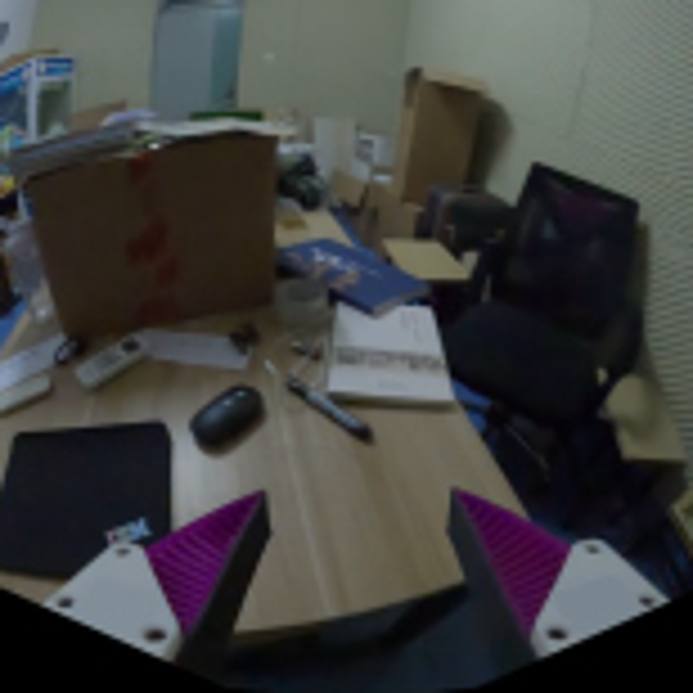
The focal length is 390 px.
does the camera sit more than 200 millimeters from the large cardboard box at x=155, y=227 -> Yes.
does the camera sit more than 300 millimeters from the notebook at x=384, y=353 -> Yes.
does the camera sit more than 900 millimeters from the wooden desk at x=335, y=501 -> No.
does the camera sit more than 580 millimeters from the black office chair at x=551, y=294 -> Yes.
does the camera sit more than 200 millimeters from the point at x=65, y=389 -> Yes.
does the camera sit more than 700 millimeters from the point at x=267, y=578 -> No.
